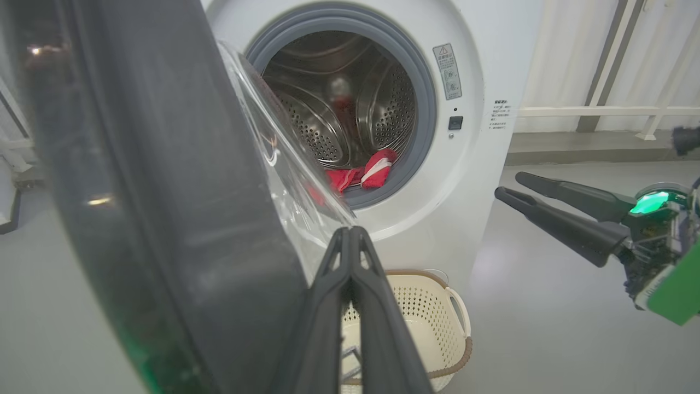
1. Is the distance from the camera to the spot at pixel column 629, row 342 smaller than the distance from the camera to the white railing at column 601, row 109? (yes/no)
yes
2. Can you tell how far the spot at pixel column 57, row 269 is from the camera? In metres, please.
roughly 0.863 metres
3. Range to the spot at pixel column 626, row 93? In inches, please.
roughly 47.9 inches
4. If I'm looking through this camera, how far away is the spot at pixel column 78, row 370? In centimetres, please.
roughly 58.0 centimetres
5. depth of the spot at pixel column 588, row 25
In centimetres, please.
roughly 108.3 centimetres
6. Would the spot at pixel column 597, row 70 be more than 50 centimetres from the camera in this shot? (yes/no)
yes
